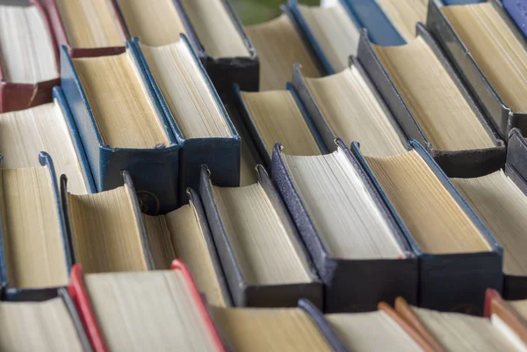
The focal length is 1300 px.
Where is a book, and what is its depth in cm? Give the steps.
Pixel: (122, 127)
Edge pixels: (64, 47), (166, 211)
Span in the image = √((166 - 64)² + (211 - 47)²) = 193 px
Real span ≈ 11.0 cm
Distance from the camera = focal length × real span / span in the image = 1300 × 11.0 / 193 = 74.1 cm
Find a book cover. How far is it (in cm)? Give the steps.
Pixel: (131, 160)
Edge pixels: (61, 49), (173, 209)
Span in the image = √((173 - 61)² + (209 - 49)²) = 195 px
Real span ≈ 11.0 cm
Distance from the camera = focal length × real span / span in the image = 1300 × 11.0 / 195 = 73.3 cm
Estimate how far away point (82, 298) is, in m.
0.621
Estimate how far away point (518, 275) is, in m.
0.685
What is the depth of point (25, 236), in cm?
67.7
